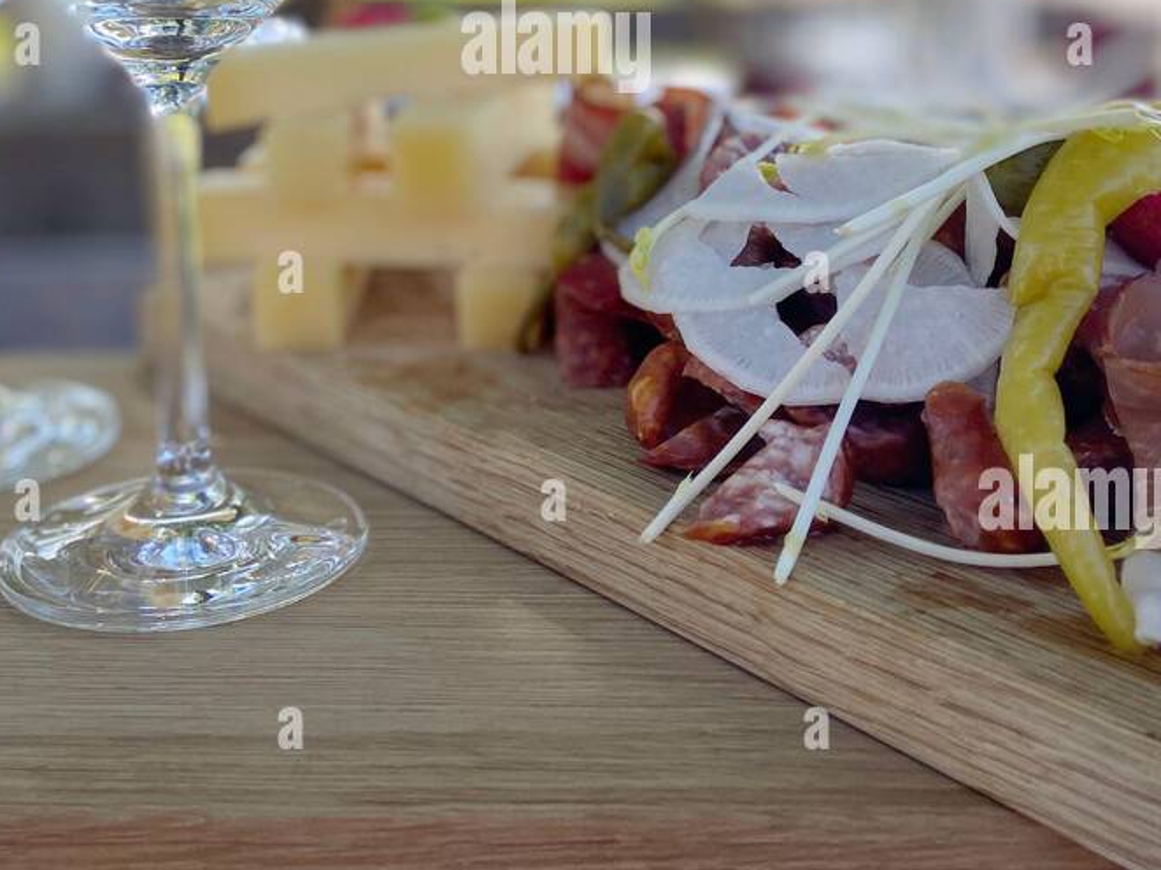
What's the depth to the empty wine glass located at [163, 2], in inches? about 16.4 in
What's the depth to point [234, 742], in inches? about 15.0 in
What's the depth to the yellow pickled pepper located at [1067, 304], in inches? about 15.7 in
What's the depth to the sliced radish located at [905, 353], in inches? about 16.2 in
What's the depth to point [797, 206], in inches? about 16.9 in
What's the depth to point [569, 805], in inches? about 14.4 in
